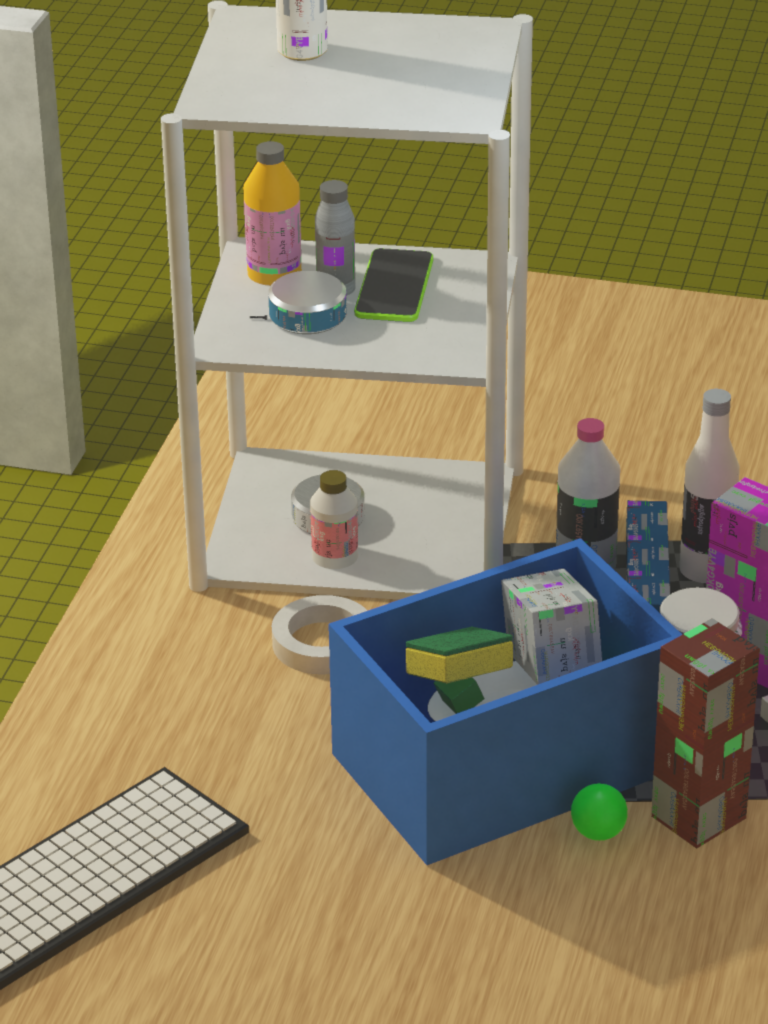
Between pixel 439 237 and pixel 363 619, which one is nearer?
pixel 363 619

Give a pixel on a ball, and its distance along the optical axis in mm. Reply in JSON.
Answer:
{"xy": [599, 812], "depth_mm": 2872}

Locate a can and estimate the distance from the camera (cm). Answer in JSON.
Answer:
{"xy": [307, 302], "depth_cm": 312.5}

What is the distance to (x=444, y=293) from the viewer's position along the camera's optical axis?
126.24 inches

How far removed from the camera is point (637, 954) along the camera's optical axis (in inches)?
109.17

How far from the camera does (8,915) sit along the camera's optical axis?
280.2cm

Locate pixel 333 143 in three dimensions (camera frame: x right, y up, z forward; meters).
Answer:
(-0.095, 0.694, 5.448)

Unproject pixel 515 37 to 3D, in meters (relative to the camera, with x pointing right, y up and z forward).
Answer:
(0.140, 0.505, 3.077)

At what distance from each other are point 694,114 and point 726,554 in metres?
2.615

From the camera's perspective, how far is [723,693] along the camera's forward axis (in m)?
2.799

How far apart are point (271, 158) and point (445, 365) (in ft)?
0.996

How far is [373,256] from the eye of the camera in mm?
3259

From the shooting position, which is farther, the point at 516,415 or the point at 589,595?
the point at 516,415

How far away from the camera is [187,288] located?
119.54 inches

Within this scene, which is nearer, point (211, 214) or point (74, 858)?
point (74, 858)

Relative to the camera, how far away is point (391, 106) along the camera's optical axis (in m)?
2.948

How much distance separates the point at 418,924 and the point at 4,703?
1.390 m

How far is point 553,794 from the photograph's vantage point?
2.918 meters

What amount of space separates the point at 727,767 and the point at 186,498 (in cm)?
69.9
